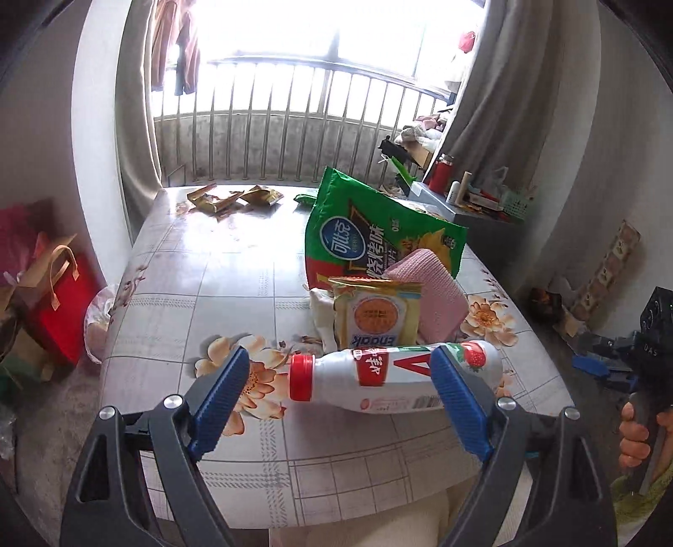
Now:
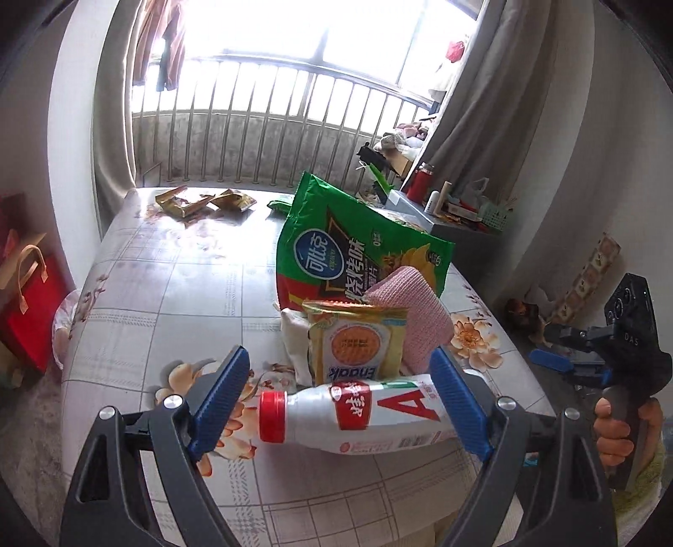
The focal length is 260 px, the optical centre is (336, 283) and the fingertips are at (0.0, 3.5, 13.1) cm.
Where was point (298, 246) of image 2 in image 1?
[323, 232]
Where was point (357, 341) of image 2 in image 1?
[377, 312]
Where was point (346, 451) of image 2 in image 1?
[366, 409]
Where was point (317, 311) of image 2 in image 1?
[341, 285]
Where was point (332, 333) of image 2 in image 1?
[355, 304]
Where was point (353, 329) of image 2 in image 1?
[373, 301]
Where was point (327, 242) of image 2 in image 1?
[350, 227]
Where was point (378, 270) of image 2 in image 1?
[397, 253]
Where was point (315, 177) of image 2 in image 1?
[337, 171]
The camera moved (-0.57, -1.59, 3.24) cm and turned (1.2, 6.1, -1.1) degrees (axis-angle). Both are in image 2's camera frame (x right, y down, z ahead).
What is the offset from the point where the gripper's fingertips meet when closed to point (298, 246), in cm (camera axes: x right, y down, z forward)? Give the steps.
In image 1: (323, 232)
Lens distortion: small
Without the rotation = (323, 232) rotated by (-1.2, -6.1, 1.1) degrees = (296, 237)
Shift in y = 237 − 246 = -9 px, too small to triangulate
Depth by eye ≈ 25.1 cm
Right of the camera = (x − centre x) × depth / focal length = (298 − 336) × 25.1 / 260 = -3.7 cm
Down from the camera = (y − centre y) × depth / focal length = (246 − 283) × 25.1 / 260 = -3.6 cm
From the fingertips = (right, down, depth) − fingertips = (-3.7, -3.6, 25.1) − (0.0, 3.5, 13.1) = (-3.7, -7.1, 12.0) cm
Between the fingers? no
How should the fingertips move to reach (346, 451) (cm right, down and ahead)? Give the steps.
In image 1: (366, 409)
Lens distortion: too large to triangulate
Depth by eye ≈ 16.1 cm
Right of the camera ≈ 0.7 cm
Down from the camera ≈ 12.3 cm
From the fingertips = (right, down, depth) − fingertips = (0.7, 12.3, 16.1) − (0.0, 3.5, 13.1) = (0.7, 8.8, 3.0) cm
Between the fingers? no
